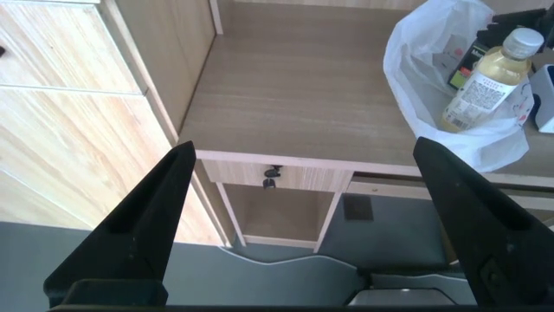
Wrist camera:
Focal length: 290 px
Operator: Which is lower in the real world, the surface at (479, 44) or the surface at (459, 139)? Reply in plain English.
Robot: The surface at (459, 139) is lower.
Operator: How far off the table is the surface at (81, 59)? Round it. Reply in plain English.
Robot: Its height is 16 centimeters.
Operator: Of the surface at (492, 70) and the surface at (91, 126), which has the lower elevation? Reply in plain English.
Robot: It's the surface at (91, 126).
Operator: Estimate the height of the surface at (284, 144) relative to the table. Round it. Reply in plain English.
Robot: It's 0 centimeters up.
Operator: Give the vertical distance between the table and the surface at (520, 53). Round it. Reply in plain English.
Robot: Its height is 16 centimeters.
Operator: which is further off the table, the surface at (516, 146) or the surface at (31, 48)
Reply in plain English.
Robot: It's the surface at (31, 48).
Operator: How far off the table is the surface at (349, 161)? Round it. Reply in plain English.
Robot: It's 0 centimeters up.
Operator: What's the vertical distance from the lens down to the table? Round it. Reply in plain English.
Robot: The camera is at 40 centimeters.
